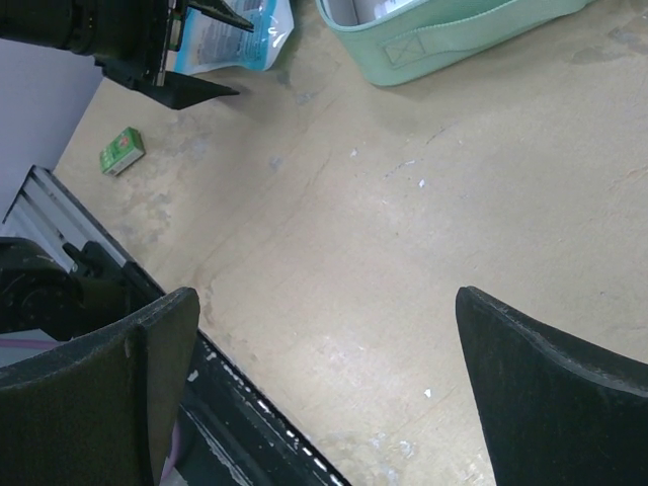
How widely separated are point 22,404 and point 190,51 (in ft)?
1.73

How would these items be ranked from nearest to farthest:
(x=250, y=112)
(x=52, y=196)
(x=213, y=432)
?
(x=213, y=432)
(x=250, y=112)
(x=52, y=196)

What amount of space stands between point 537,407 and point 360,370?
10.82 inches

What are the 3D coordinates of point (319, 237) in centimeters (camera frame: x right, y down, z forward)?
(-0.4, -0.5, 39.8)

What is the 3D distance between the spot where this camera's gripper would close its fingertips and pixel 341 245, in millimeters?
237

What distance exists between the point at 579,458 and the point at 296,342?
0.33m

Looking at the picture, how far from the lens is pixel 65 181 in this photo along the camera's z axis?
601 millimetres

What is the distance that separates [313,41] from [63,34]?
222mm

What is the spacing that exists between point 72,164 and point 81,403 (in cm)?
61.6

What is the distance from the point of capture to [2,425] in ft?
0.20

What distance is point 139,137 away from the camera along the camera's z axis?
53.9 cm

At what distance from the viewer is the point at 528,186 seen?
0.32 metres

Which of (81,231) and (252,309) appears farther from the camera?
(81,231)

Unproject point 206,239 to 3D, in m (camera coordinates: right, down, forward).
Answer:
(-0.123, -0.004, 0.462)

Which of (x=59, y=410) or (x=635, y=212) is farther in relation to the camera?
(x=635, y=212)

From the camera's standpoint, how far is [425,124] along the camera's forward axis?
0.37 m

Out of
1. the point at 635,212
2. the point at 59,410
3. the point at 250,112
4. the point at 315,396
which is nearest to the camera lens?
the point at 59,410

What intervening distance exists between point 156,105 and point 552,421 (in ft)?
1.83

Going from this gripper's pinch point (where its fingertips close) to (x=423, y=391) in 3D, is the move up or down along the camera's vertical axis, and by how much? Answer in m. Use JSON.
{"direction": "down", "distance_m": 0.095}

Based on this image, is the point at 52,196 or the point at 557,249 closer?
the point at 557,249

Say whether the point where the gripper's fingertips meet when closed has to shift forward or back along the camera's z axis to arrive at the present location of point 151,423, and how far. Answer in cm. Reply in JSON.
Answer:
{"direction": "back", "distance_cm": 3.9}

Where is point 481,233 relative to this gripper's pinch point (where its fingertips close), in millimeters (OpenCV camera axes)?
(119, -25, 182)

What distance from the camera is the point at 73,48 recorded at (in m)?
0.34

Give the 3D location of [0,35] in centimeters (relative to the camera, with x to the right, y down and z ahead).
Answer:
(-21.7, -13.9, 29.7)

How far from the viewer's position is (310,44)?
444 mm

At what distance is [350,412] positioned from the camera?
35.4cm

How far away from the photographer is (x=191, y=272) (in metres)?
0.46
